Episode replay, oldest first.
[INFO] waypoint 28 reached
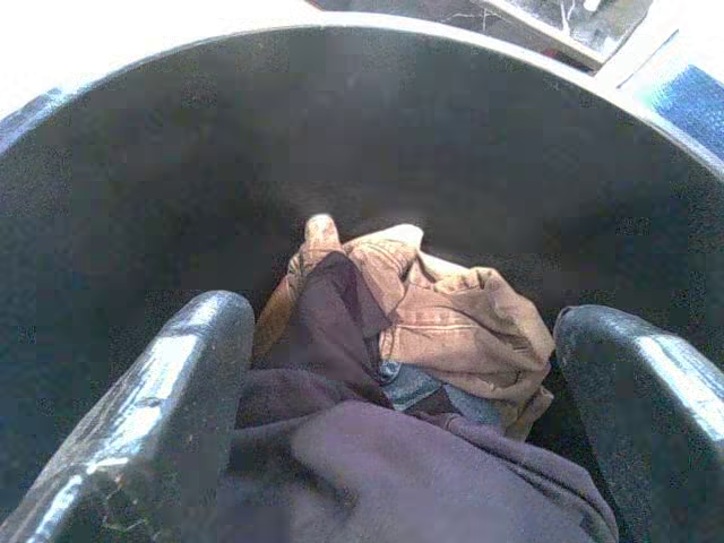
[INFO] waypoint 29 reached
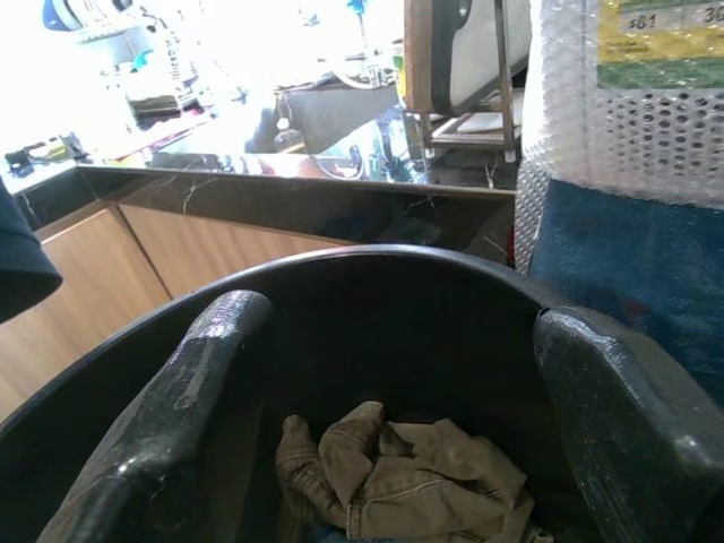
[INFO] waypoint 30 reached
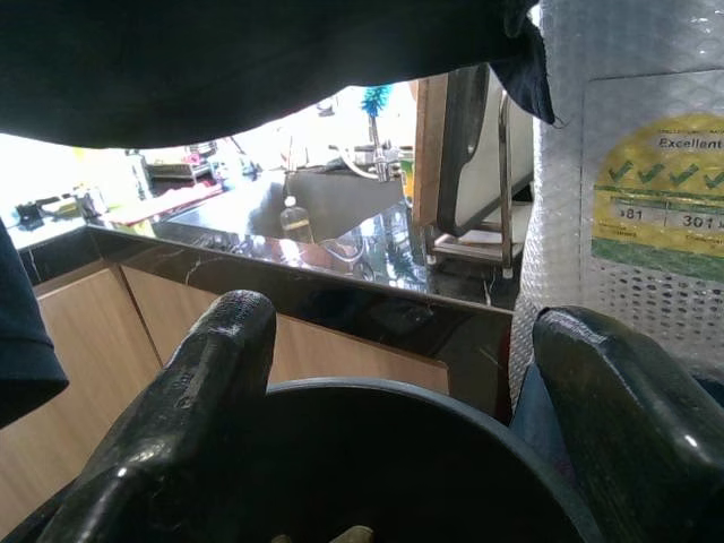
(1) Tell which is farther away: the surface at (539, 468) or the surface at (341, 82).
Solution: The surface at (539, 468)
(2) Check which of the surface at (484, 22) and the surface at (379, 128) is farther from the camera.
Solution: The surface at (379, 128)
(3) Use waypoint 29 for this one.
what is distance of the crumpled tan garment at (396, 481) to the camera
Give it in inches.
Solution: Approximately 11.0in
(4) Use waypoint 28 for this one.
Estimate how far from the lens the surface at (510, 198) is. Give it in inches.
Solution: Approximately 9.9in
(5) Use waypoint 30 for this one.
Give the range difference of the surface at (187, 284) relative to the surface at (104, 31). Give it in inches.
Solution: Approximately 29.7in
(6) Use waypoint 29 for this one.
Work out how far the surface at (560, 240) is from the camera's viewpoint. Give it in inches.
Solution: Approximately 14.0in
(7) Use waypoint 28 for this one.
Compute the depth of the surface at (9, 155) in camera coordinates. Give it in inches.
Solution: Approximately 4.8in
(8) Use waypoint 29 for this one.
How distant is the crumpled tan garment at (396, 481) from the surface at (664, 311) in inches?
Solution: Approximately 8.0in
